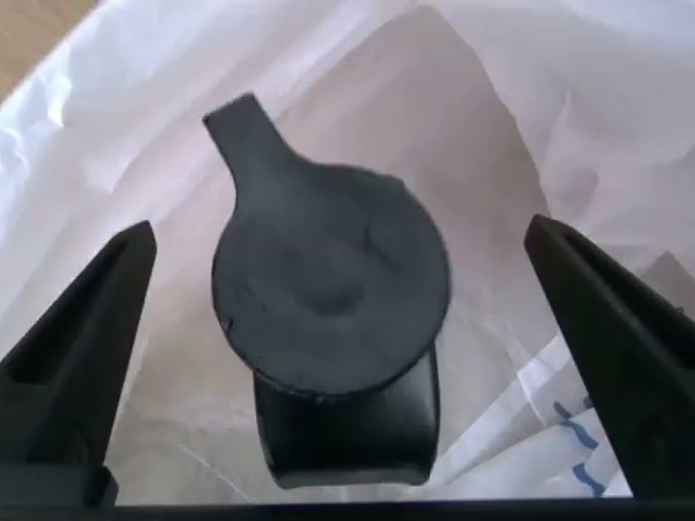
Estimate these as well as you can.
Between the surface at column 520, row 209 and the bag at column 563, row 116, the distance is 3.7 centimetres.
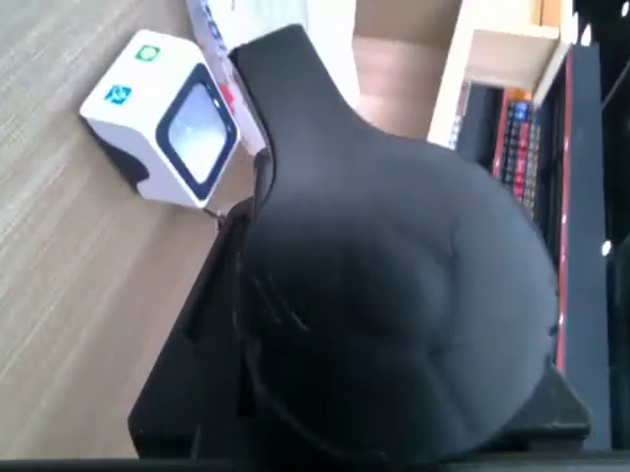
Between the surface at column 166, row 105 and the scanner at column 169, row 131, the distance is 1.9 centimetres.
